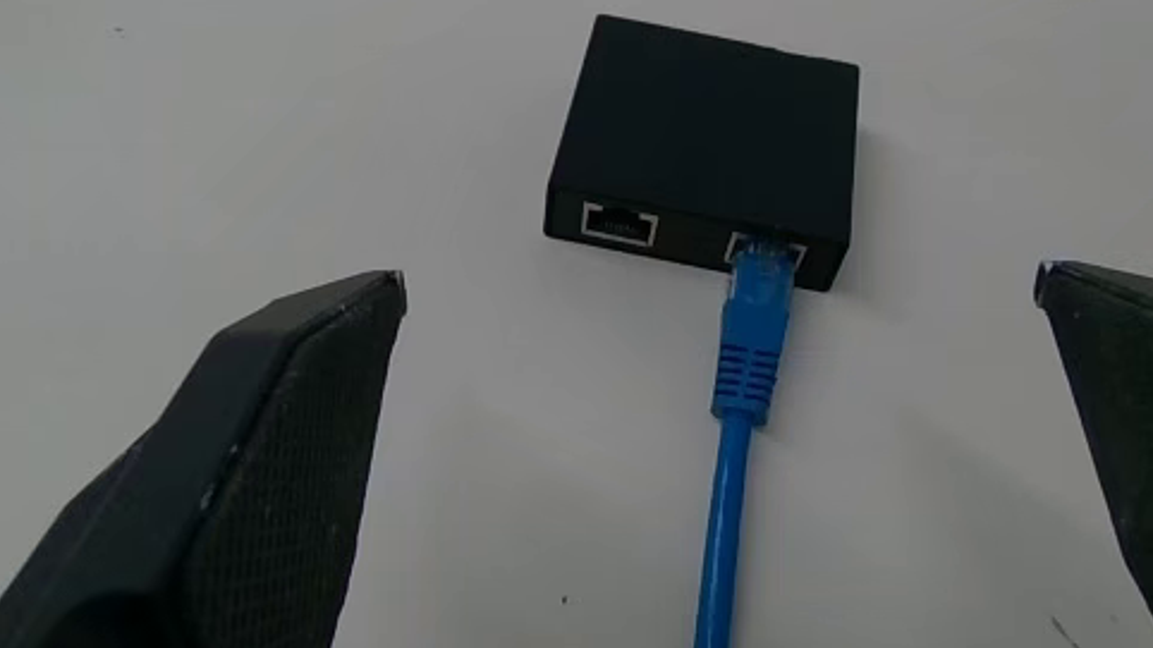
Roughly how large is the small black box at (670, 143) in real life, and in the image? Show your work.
Real size ≈ 5.0 cm
Endpoints: (568, 123), (852, 181)
Size in pixels = sqrt((852 - 568)^2 + (181 - 123)^2) = 290 px
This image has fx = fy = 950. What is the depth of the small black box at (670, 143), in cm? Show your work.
Distance from the camera = focal length * real size / size in pixels = 950 * 5.0 / 290 = 16.4 cm
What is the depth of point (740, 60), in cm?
17.7
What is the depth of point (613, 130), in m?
0.165
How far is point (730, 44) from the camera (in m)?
0.179
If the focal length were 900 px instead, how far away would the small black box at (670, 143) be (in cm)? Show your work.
Distance from the camera = focal length * real size / size in pixels = 900 * 5.0 / 290 = 15.5 cm
